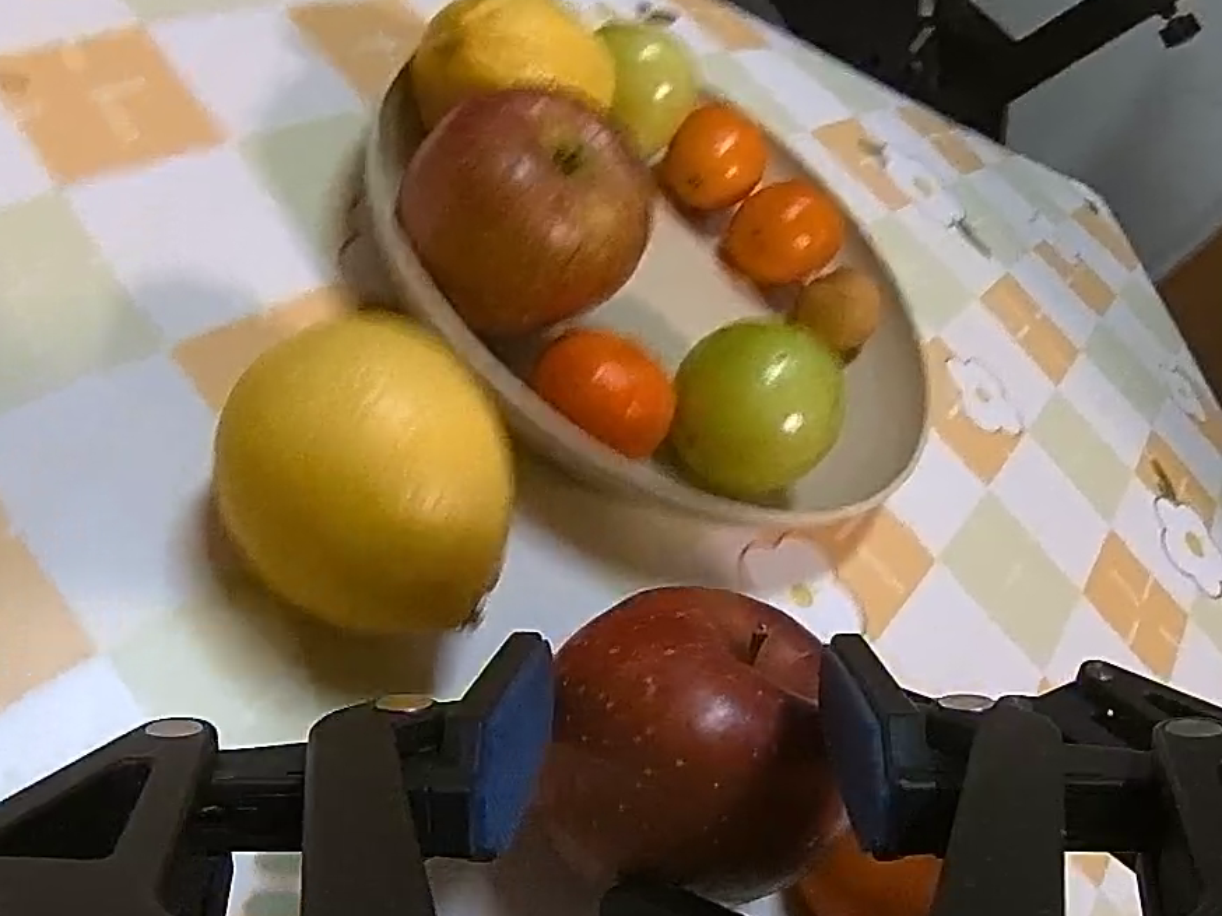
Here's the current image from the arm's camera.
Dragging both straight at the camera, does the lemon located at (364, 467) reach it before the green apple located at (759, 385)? yes
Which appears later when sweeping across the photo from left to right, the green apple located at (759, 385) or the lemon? the green apple
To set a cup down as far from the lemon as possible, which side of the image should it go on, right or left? right
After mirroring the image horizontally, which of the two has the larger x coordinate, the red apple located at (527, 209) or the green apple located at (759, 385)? the red apple
